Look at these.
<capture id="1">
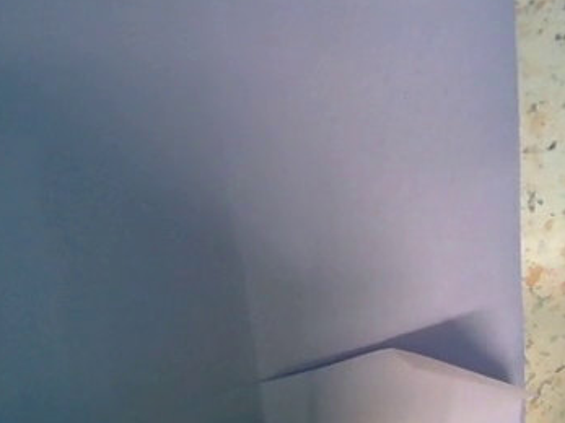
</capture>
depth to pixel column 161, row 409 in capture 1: 8.1 cm.
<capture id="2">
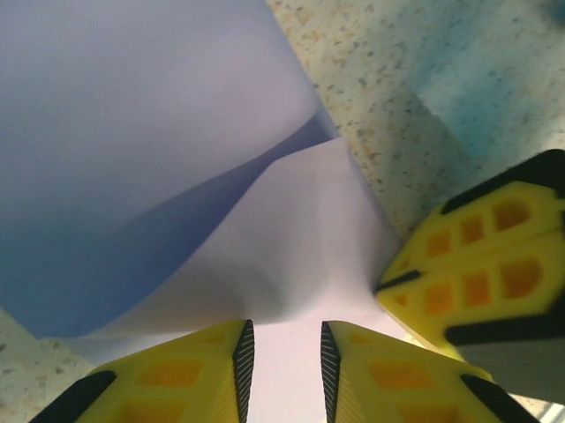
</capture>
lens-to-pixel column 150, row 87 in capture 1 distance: 7.1 cm.
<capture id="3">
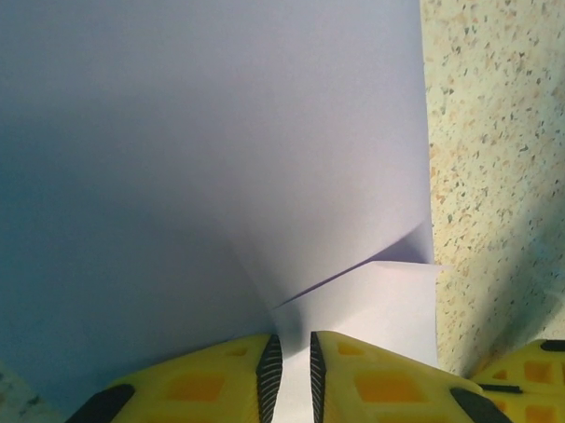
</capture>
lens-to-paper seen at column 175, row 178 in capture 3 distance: 6.6 cm.
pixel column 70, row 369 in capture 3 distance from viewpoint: 6.7 cm.
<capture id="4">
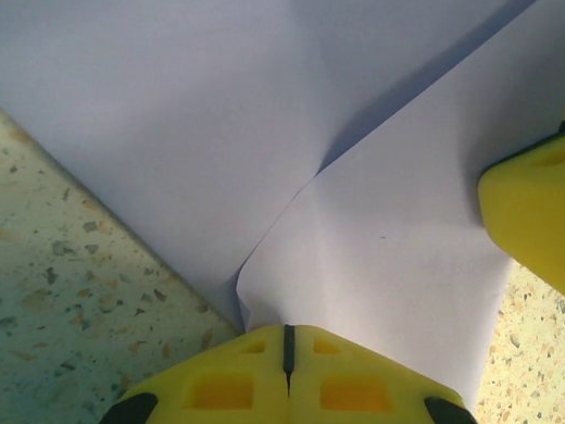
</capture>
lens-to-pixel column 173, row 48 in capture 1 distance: 7.1 cm.
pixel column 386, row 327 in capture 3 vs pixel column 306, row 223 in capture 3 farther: Pixel column 386, row 327 in capture 3.
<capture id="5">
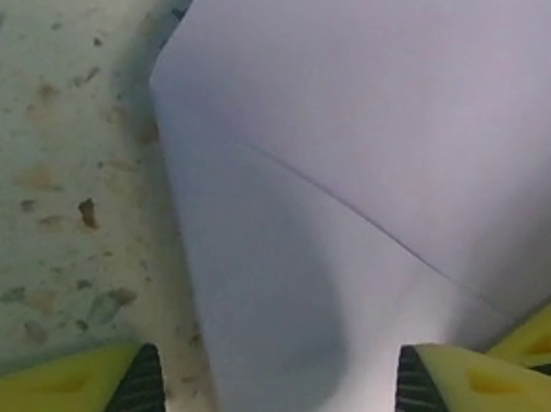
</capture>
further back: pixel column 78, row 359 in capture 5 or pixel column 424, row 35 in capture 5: Pixel column 424, row 35 in capture 5.
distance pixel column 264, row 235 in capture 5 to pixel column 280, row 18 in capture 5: 2.9 cm.
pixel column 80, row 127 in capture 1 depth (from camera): 6.9 cm.
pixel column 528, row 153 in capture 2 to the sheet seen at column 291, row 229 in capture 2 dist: 11.4 cm.
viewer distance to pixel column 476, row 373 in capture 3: 16.8 cm.
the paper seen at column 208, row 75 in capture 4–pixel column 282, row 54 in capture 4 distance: 1.7 cm.
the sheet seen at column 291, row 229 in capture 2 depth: 10.8 cm.
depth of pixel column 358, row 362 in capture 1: 9.2 cm.
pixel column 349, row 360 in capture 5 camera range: 11.5 cm.
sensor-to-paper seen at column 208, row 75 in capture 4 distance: 8.3 cm.
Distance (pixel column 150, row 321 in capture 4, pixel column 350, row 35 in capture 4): 7.6 cm.
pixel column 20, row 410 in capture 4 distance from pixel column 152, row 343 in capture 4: 2.4 cm.
